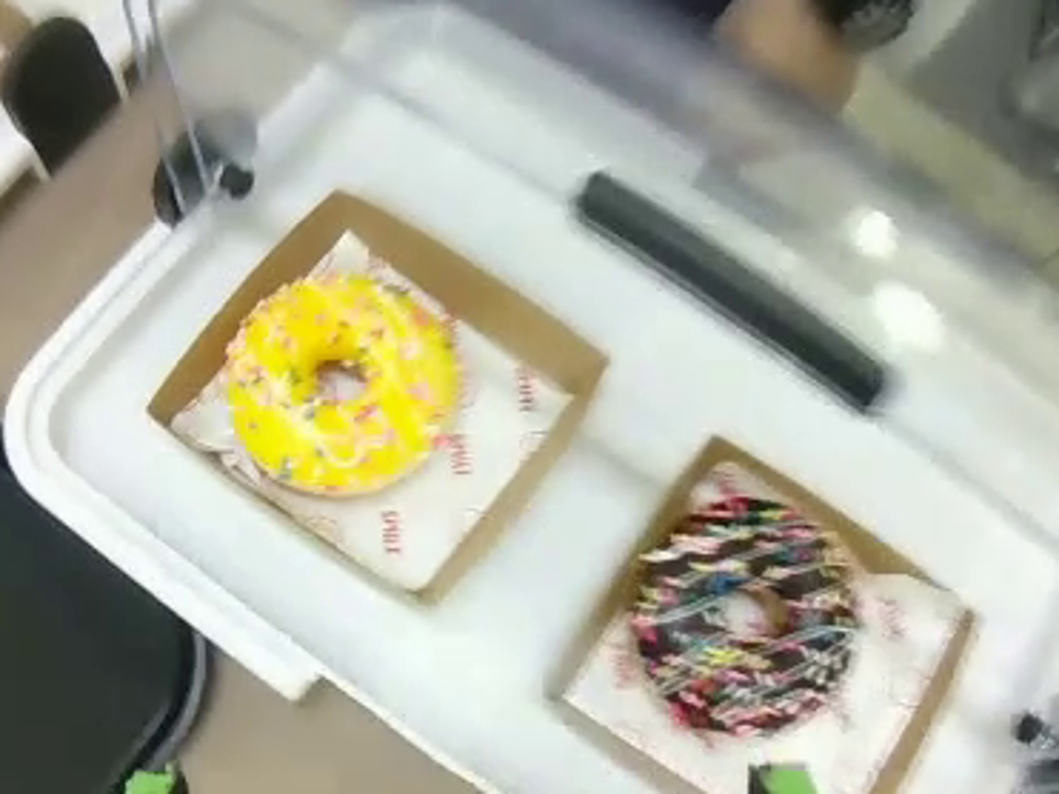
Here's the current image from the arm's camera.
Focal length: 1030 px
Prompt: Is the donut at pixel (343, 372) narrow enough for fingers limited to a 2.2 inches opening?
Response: no

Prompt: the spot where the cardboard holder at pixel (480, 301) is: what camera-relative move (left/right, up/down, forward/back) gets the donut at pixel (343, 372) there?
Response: right 2.2 inches, up 1.2 inches, forward 0.2 inches

